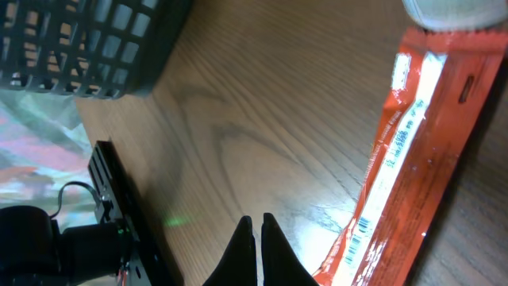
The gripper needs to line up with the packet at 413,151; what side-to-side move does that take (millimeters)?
89mm to the right.
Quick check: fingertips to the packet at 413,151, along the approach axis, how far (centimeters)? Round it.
5cm.
